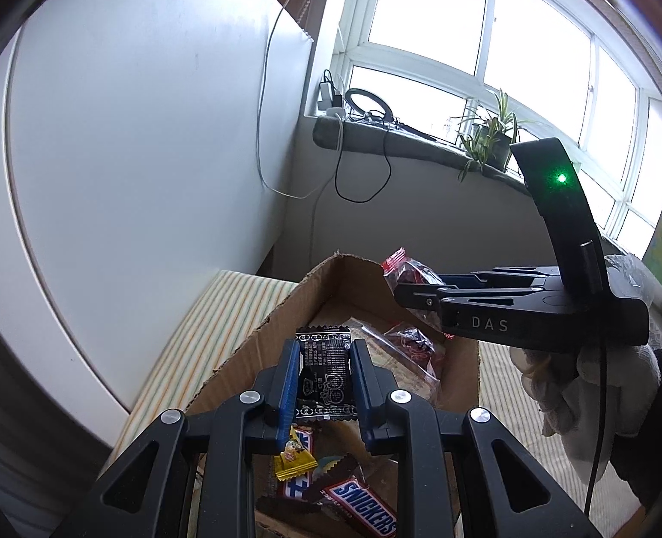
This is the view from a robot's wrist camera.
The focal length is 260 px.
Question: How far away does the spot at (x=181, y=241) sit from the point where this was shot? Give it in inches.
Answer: The depth is 9.1 inches.

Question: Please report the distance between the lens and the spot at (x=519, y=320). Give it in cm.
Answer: It's 9.5 centimeters away.

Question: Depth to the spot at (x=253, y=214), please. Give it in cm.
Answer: About 44.1 centimeters from the camera.

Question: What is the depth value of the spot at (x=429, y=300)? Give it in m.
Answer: Maybe 0.180 meters.

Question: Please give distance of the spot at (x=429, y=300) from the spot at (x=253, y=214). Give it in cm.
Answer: Roughly 35.3 centimeters in a straight line.

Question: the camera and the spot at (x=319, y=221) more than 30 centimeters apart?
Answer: yes

